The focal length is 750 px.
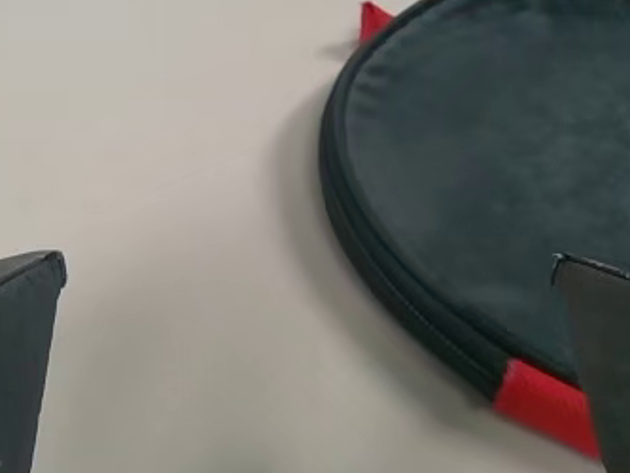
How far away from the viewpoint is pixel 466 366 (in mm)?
174

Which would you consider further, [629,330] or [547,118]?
[547,118]

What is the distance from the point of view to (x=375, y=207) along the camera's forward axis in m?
0.193

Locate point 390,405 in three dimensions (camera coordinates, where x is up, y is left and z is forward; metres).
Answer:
(-0.039, -0.017, 0.176)

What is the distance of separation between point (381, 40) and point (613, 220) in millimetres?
93

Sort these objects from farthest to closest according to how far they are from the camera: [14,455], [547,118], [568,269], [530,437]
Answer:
1. [547,118]
2. [530,437]
3. [568,269]
4. [14,455]

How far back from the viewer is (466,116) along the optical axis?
221 mm

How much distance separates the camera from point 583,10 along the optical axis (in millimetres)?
253

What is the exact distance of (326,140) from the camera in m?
0.214

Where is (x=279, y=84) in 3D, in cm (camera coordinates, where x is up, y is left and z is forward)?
(5.2, 1.3, 25.5)

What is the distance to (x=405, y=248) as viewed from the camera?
0.601 ft

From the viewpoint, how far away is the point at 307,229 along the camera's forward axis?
0.213m

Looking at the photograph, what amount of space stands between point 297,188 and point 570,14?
4.39 inches

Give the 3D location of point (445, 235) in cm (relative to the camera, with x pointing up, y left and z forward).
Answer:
(0.0, -3.2, 18.9)

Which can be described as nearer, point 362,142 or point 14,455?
point 14,455

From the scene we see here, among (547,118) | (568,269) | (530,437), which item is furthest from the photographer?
(547,118)

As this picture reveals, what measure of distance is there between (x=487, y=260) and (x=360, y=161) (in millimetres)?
44

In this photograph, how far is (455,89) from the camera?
0.748 ft

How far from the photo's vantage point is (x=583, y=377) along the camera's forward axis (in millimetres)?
100

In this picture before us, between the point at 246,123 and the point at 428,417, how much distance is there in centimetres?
11.3

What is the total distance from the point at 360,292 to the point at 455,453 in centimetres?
4.9

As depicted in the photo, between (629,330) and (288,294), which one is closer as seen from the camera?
(629,330)

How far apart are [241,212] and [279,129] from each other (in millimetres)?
38
